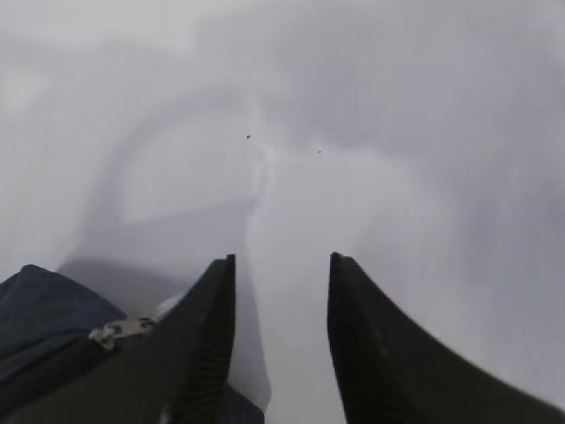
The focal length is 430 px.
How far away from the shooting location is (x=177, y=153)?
0.733 feet

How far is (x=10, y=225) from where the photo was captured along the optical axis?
0.235m

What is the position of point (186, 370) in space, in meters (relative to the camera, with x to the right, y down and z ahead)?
(-0.015, 0.028, 0.069)

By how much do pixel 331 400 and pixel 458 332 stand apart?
6.6 cm

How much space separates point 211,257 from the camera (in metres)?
0.215

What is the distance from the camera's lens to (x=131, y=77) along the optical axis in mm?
232

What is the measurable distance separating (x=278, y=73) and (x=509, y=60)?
10.9 centimetres

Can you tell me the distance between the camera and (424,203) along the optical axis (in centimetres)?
20.2

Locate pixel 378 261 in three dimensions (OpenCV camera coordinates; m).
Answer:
(0.044, 0.031, 0.203)

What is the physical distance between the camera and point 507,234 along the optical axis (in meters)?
0.195

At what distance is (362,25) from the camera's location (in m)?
0.217

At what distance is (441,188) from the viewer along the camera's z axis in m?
0.202

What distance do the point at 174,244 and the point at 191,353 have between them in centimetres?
15.0

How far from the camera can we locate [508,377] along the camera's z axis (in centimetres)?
19.1

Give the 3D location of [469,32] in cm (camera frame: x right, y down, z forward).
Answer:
(8.8, -7.8, 20.8)

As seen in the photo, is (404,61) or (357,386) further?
(404,61)

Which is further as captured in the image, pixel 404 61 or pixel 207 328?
pixel 404 61

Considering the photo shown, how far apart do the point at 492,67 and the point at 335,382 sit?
0.164 meters

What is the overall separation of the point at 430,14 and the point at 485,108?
0.053 m

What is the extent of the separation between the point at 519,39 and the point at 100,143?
0.215m

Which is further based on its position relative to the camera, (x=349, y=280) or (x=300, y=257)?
(x=300, y=257)
